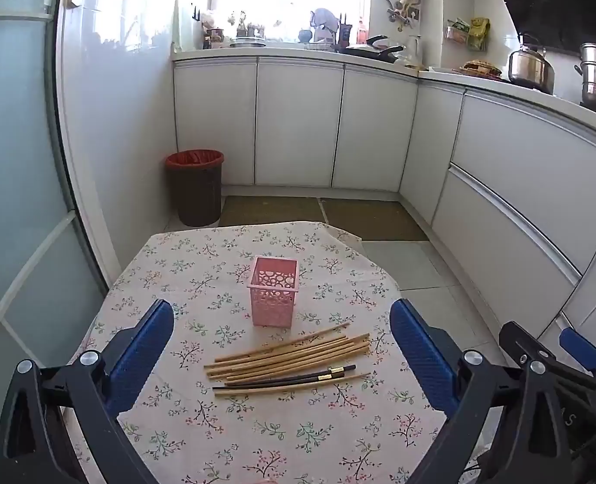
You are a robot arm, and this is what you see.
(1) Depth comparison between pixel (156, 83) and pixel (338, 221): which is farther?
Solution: Pixel (338, 221)
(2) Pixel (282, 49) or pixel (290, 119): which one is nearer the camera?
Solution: Pixel (282, 49)
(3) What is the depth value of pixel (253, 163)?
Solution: 129.0 cm
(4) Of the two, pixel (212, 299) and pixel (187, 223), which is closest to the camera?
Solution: Pixel (212, 299)
